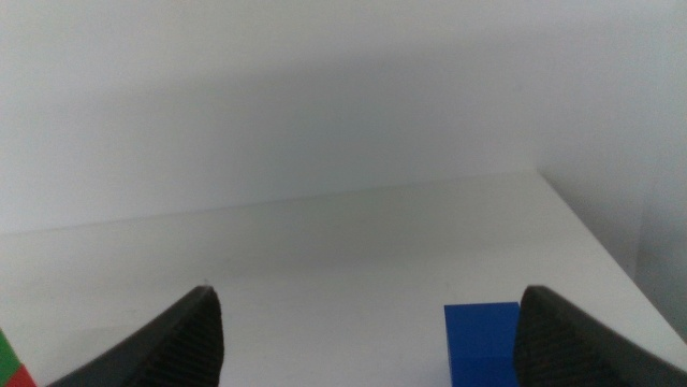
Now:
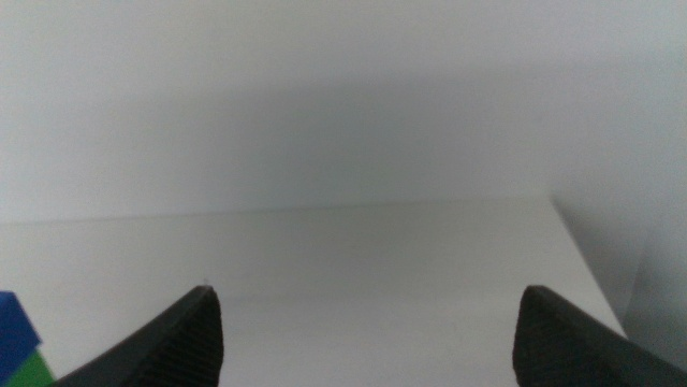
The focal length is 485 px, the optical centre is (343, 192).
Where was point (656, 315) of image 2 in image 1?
[663, 281]
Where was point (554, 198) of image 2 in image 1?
[544, 169]
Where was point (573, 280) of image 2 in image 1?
[570, 237]
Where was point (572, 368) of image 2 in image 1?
on the gripper
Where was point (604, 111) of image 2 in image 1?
[583, 72]
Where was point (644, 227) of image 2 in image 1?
[639, 192]
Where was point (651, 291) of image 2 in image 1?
[654, 258]
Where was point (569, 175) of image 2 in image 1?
[556, 143]
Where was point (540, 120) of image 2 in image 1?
[520, 88]
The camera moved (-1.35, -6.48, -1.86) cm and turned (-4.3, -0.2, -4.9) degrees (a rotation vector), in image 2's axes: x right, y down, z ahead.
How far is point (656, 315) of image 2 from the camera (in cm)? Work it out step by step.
Same point in image 1: (663, 281)
Lens distortion: small
Without the rotation = (663, 281) rotated by (4.3, 0.2, 4.9) degrees = (654, 271)
Parallax in y = 271 − 315 = -44 px
Pixels from centre = 271 − 192 = 79 px
Depth = (focal length × move down − pixels from centre × move ahead) / parallax = (485 × (-6.48) − 79 × (-1.86)) / (-44) = (-3142.8 − (-146.94)) / (-44) = -2995.86 / (-44) = 68.1 cm
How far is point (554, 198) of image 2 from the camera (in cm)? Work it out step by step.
Same point in image 1: (544, 169)
Lens distortion: small
Without the rotation = (544, 169) rotated by (4.3, 0.2, 4.9) degrees = (550, 150)
Parallax in y = 150 − 198 = -48 px
Pixels from centre = 150 − 192 = -42 px
Depth = (focal length × move down − pixels from centre × move ahead) / parallax = (485 × (-6.48) − (-42) × (-1.86)) / (-48) = (-3142.8 − 78.12) / (-48) = -3220.92 / (-48) = 67.1 cm
